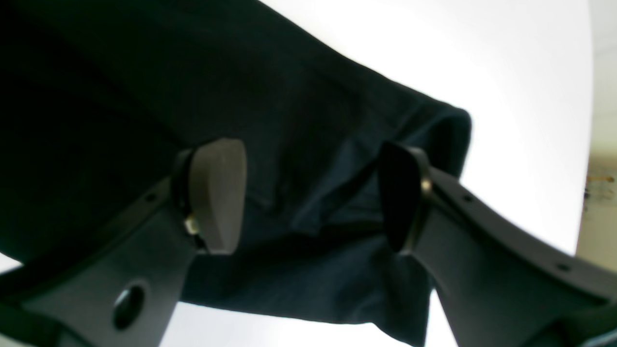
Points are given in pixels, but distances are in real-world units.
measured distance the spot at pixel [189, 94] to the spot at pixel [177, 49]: 0.023 metres.
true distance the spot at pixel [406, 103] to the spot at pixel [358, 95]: 0.025 metres.
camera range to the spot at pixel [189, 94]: 0.137 metres.
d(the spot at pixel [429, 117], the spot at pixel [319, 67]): 0.068 metres.
